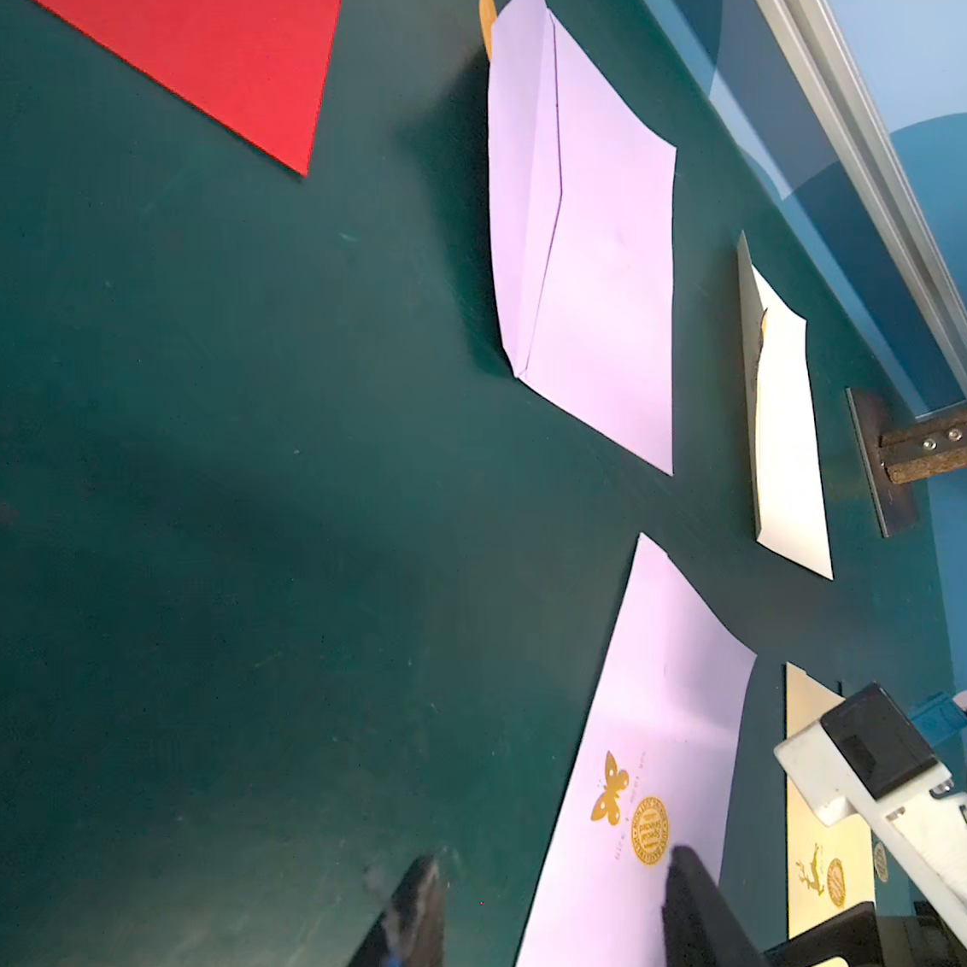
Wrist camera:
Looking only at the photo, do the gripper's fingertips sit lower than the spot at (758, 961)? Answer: No.
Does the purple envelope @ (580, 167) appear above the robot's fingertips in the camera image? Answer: Yes.
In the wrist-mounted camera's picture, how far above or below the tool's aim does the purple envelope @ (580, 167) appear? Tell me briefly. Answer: Roughly 0.113 metres up.
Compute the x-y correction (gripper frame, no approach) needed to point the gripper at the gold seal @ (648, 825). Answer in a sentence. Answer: Move the gripper 0.039 metres right and 0.119 metres down.
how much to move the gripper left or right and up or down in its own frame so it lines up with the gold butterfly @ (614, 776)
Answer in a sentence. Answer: Move 0.024 metres right and 0.095 metres down.
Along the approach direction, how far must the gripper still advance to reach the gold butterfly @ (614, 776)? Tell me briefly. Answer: 0.102 metres.
